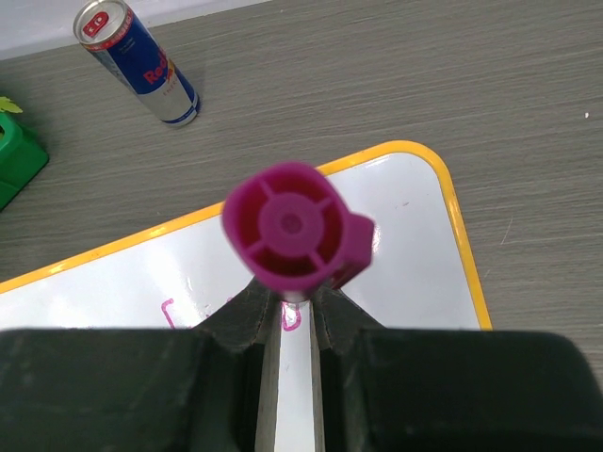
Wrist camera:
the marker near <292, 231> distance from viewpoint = 3 inches
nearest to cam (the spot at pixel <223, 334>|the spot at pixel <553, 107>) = the spot at pixel <223, 334>
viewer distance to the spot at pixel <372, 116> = 15 inches
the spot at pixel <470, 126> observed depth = 14 inches
